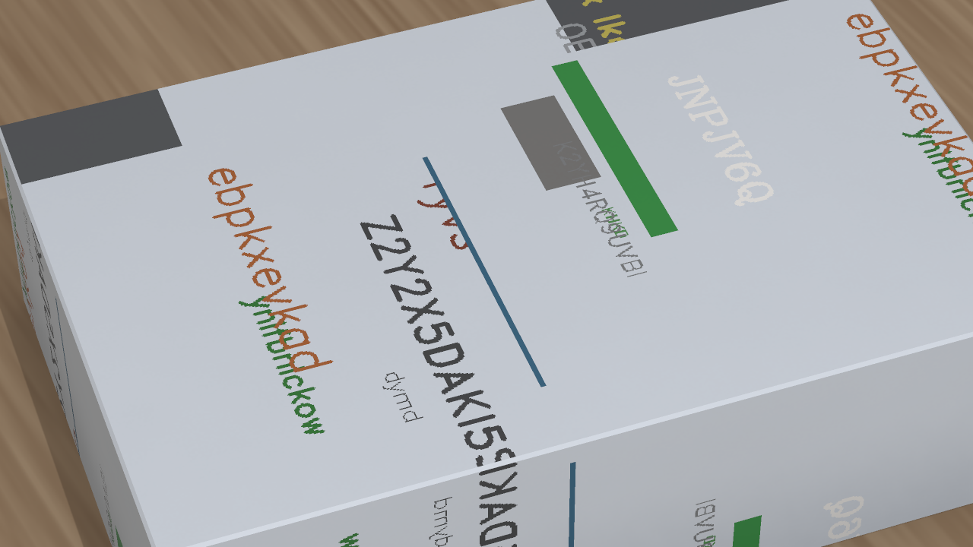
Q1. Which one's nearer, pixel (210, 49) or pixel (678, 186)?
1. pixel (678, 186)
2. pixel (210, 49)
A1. 1.

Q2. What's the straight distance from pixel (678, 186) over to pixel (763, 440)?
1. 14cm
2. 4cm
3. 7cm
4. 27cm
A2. 3.

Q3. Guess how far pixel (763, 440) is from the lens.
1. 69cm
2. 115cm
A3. 1.

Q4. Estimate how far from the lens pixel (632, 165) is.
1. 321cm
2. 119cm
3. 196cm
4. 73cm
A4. 4.

